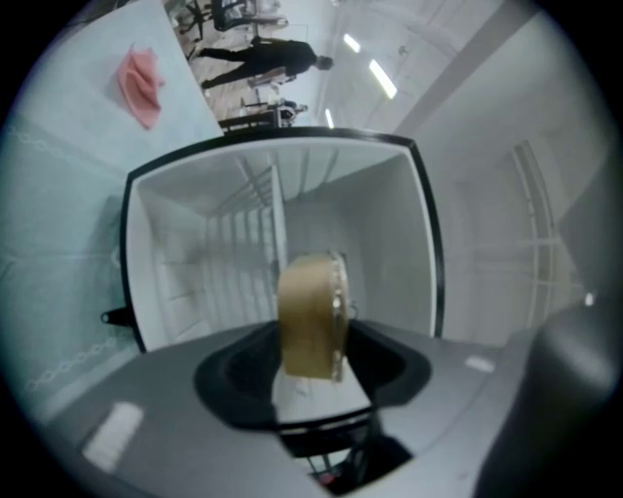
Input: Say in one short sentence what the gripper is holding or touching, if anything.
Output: The gripper is holding a tan object with a shiny edge.
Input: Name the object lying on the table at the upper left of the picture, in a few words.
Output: A pink cloth
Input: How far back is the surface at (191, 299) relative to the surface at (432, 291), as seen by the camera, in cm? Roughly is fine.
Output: 6 centimetres.
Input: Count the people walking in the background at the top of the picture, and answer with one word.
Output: One
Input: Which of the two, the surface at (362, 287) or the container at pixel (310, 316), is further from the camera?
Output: The surface at (362, 287).
